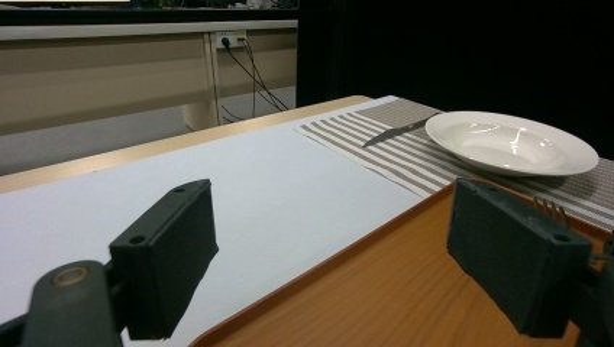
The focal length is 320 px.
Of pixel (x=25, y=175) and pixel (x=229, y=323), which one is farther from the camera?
pixel (x=25, y=175)
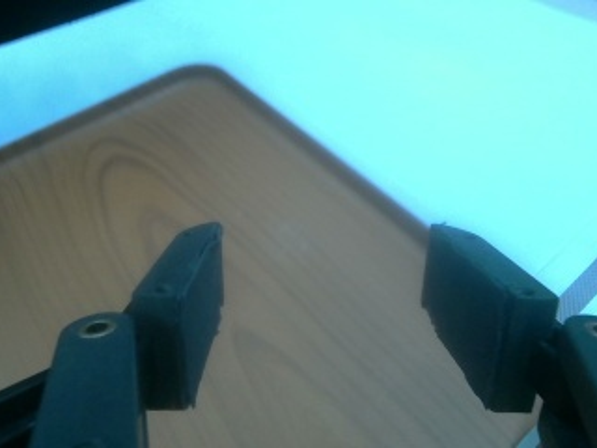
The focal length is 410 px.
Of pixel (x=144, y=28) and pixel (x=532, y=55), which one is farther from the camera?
pixel (x=144, y=28)
